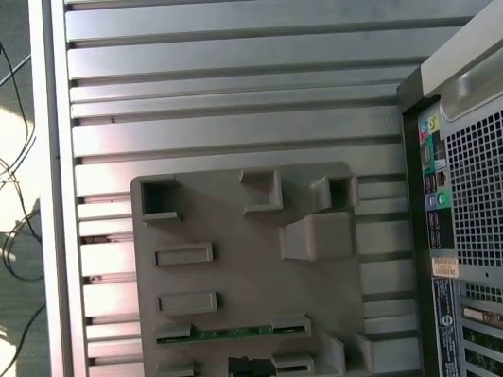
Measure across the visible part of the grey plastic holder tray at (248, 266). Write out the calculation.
Physical size ≈ 21.4 cm
Edges: (138, 285), (358, 267)
Size in the image = √((358 − 138)² + (285 − 267)²) = 221 px
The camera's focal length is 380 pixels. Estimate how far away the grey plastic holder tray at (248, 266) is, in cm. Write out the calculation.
Depth = focal length × physical size / size in the image = 380 × 21.4 / 221 = 36.8 cm
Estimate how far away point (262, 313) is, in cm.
36.1
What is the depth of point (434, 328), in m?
0.354
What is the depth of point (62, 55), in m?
0.373
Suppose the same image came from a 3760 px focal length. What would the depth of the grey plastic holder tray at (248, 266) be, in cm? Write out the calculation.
Depth = focal length × physical size / size in the image = 3760 × 21.4 / 221 = 364.1 cm
